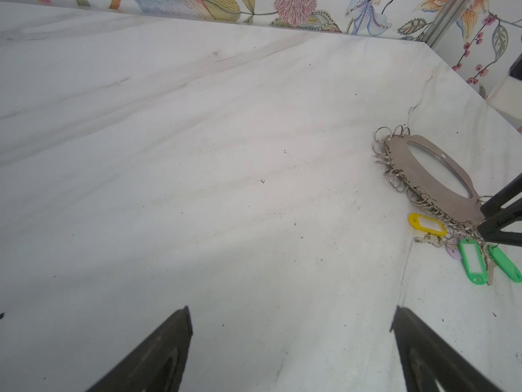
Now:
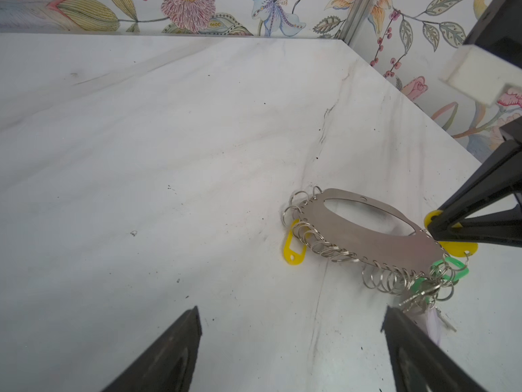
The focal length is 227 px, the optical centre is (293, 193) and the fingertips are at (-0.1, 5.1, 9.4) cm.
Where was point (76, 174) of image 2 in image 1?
[220, 131]
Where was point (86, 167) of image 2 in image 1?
[226, 126]
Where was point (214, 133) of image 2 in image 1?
[315, 114]
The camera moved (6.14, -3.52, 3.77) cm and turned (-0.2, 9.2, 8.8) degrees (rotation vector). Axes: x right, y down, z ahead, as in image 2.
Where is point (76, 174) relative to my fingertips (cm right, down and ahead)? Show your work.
Same point in image 1: (220, 131)
Lens distortion: small
With the camera's turn undone = (220, 131) rotated by (0.2, -9.2, -8.8) degrees = (168, 141)
Parallax in x = 168 - 76 = 92 px
Pixels from centre = 168 - 293 = -125 px
Depth = (focal length · move right - pixels from centre · move ahead) / parallax = (227 · 6.14 - (-125) · 3.77) / 92 = (1393.78 - (-471.25)) / 92 = 1865.03 / 92 = 20.3 cm
Right of the camera ≈ -19.5 cm
Down from the camera ≈ -1.5 cm
From the fingertips = (right, down, depth) - fingertips = (-19.5, -1.5, 20.3) - (-0.1, 5.1, 9.4) = (-19.4, -6.6, 10.9) cm
Between the fingers? no
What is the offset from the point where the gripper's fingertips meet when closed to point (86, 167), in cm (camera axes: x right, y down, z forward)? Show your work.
Same point in image 1: (226, 126)
Lens distortion: small
With the camera's turn undone = (226, 126) rotated by (0.2, -9.2, -8.8) degrees = (174, 135)
Parallax in x = 174 - 86 = 88 px
Pixels from centre = 174 - 293 = -119 px
Depth = (focal length · move right - pixels from centre · move ahead) / parallax = (227 · 6.14 - (-119) · 3.77) / 88 = (1393.78 - (-448.63)) / 88 = 1842.41 / 88 = 20.9 cm
Right of the camera ≈ -19.1 cm
Down from the camera ≈ -2.2 cm
From the fingertips = (right, down, depth) - fingertips = (-19.1, -2.2, 20.9) - (-0.1, 5.1, 9.4) = (-19.0, -7.3, 11.5) cm
Between the fingers? no
